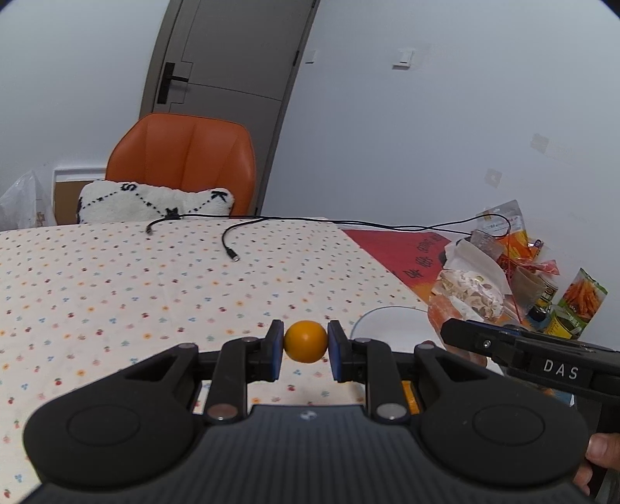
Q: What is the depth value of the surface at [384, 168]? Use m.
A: Approx. 1.094 meters.
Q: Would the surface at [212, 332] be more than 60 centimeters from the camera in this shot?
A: No.
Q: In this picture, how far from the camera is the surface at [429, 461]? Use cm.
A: Approx. 4.2 centimeters.
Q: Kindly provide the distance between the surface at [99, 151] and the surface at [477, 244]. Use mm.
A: Approx. 1698 millimeters.
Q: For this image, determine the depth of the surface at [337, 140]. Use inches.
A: Approx. 51.3 inches.
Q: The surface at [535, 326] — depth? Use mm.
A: Approx. 496 millimeters.
